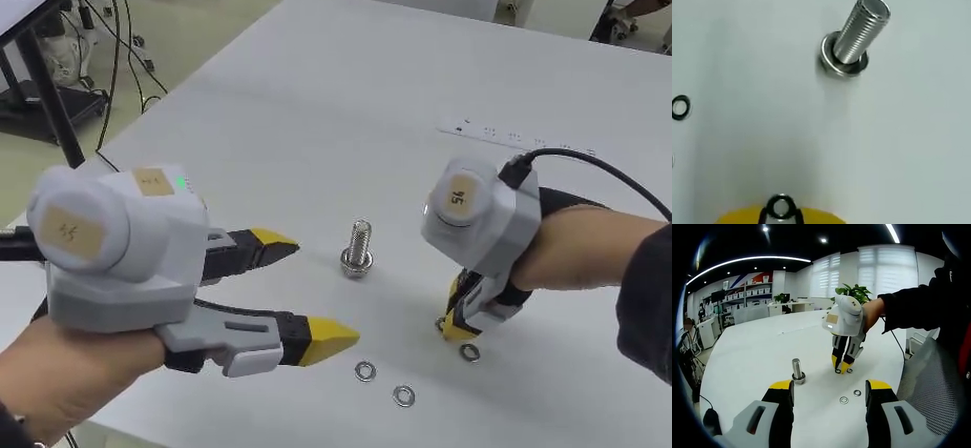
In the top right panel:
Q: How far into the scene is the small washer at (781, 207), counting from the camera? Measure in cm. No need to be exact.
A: The small washer at (781, 207) sits about 12 centimeters away.
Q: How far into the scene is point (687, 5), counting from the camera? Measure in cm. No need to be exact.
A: Point (687, 5) sits about 13 centimeters away.
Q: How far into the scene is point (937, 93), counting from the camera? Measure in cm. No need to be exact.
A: Point (937, 93) sits about 17 centimeters away.
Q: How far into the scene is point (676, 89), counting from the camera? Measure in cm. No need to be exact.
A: Point (676, 89) sits about 11 centimeters away.
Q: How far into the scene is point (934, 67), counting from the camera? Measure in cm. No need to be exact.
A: Point (934, 67) sits about 18 centimeters away.
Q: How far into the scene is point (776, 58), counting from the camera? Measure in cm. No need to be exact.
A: Point (776, 58) sits about 14 centimeters away.
